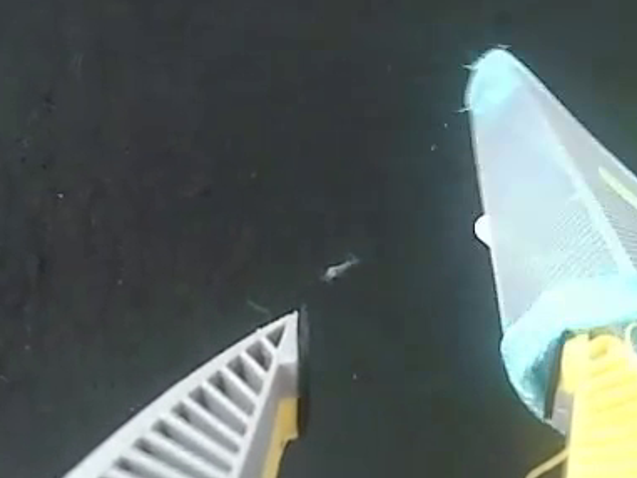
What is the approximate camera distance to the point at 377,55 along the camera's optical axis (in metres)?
0.433

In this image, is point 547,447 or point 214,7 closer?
point 547,447

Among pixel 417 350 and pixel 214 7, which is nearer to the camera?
pixel 417 350

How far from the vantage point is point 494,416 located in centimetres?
31.5

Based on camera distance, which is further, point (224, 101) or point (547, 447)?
point (224, 101)

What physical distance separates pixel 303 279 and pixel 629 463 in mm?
272

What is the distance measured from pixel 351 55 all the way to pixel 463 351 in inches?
7.54

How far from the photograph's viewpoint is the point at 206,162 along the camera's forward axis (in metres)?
0.404

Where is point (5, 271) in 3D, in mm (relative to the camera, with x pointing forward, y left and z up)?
(381, 148, -16)

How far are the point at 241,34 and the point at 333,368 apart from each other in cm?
21.7

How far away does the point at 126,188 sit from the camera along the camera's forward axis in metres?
0.401

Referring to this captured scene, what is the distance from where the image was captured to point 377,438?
0.319 meters

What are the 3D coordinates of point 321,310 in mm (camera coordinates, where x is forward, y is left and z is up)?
(353, -2, -33)

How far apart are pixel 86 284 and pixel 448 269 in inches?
6.77

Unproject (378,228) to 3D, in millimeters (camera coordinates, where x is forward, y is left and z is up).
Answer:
(373, -30, 5)

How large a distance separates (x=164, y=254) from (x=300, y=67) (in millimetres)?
135

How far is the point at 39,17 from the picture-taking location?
47.6 cm

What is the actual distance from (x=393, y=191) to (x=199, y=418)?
29.0cm

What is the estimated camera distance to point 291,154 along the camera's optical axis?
40.2cm

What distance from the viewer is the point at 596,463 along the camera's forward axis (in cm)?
9.6

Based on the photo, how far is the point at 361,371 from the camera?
33.6cm
